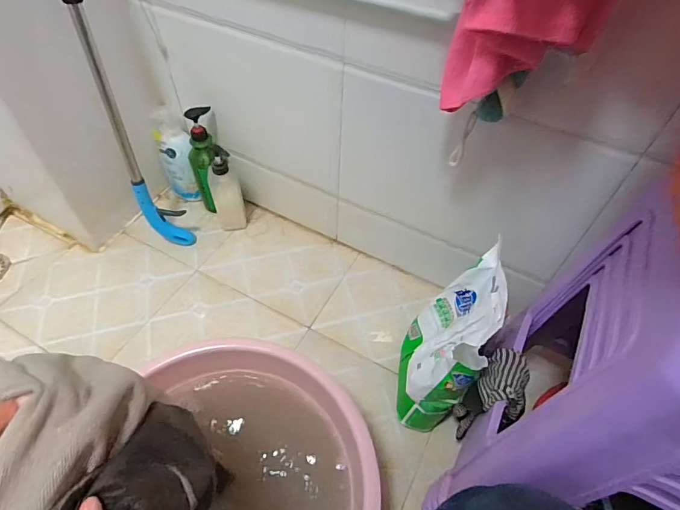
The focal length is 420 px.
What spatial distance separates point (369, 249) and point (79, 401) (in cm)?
74.1

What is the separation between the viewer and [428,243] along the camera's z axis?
884mm

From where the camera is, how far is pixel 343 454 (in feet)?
2.014

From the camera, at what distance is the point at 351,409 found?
60.1 centimetres

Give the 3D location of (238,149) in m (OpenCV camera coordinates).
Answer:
(-0.234, -0.243, 0.976)

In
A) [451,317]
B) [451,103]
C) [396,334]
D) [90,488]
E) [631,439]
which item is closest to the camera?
[90,488]

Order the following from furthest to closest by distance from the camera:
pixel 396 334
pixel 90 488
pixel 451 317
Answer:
1. pixel 396 334
2. pixel 451 317
3. pixel 90 488

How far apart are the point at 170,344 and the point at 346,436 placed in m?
0.425

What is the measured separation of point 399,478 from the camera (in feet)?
2.338

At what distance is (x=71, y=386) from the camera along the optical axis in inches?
12.93

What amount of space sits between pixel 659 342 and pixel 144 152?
1041mm

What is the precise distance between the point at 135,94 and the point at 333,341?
688mm

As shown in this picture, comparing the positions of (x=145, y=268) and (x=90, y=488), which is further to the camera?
(x=145, y=268)

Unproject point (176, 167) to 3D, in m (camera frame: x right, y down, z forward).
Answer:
(-0.397, -0.211, 1.030)

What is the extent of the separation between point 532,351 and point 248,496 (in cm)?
60.2

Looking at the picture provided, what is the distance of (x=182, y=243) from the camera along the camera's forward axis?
1020 millimetres

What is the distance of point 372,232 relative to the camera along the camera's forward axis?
0.959 m

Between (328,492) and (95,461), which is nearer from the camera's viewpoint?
(95,461)

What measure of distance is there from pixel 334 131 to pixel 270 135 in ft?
0.542

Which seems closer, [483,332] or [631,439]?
[631,439]

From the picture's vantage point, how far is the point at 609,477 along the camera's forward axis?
14.52 inches

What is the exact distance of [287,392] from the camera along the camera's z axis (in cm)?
67.1

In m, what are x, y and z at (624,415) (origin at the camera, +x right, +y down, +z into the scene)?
(0.226, 0.127, 0.336)
